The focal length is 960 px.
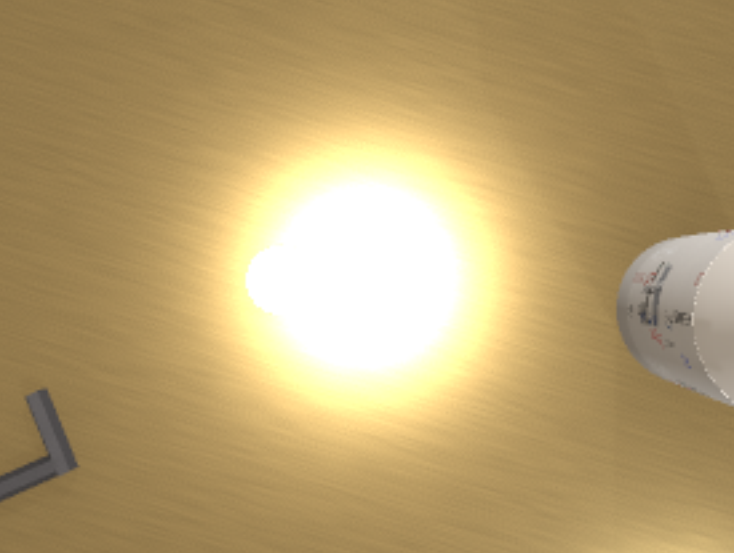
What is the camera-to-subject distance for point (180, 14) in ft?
1.030

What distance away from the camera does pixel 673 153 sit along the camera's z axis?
1.015 feet

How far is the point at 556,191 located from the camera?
1.019 feet

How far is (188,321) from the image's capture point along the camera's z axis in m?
0.314

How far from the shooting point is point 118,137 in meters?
0.315

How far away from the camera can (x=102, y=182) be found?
31.5 cm

